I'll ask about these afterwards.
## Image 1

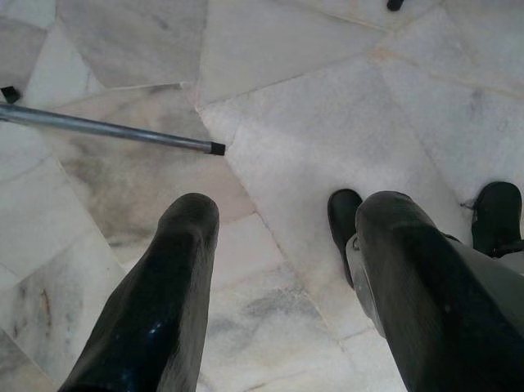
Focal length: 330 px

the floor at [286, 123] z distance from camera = 59.5 cm
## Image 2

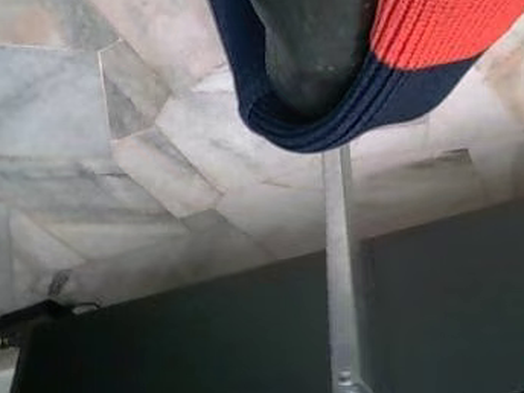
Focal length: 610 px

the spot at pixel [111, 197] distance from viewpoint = 127.2 cm
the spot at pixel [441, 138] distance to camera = 112.7 cm
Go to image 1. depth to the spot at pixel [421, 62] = 56.8 cm
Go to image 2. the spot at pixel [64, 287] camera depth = 154.6 cm
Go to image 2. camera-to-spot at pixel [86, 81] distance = 103.4 cm
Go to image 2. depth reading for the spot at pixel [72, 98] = 106.4 cm
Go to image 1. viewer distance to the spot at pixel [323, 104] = 58.8 cm
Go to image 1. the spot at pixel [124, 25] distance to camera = 60.8 cm
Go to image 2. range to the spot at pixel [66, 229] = 135.4 cm
